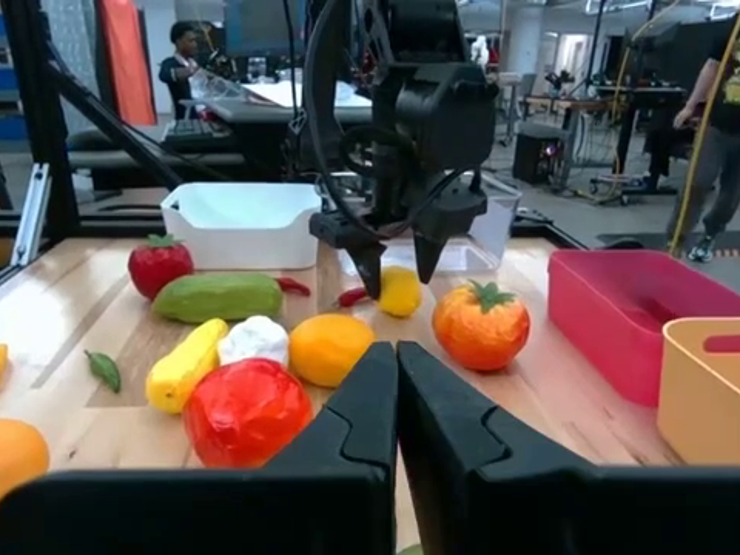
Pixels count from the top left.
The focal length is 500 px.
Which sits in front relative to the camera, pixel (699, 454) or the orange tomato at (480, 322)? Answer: pixel (699, 454)
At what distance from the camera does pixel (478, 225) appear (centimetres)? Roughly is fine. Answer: 62cm
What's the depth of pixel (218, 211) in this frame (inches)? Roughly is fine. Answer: 28in
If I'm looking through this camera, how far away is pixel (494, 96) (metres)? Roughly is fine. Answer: 0.38m
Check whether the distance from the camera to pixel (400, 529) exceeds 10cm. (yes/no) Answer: yes
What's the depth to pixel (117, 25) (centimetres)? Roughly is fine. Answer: 390cm
